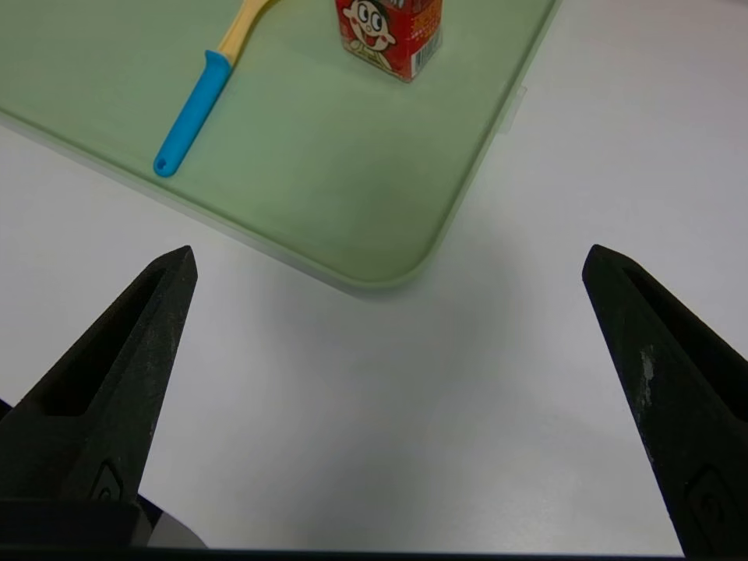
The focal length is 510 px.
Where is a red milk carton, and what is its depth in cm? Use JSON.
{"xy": [390, 28], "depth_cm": 24.7}
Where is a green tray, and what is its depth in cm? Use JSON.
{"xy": [335, 157], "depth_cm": 27.8}
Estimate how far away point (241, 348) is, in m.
0.264
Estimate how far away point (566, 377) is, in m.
0.234
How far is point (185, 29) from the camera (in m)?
0.316
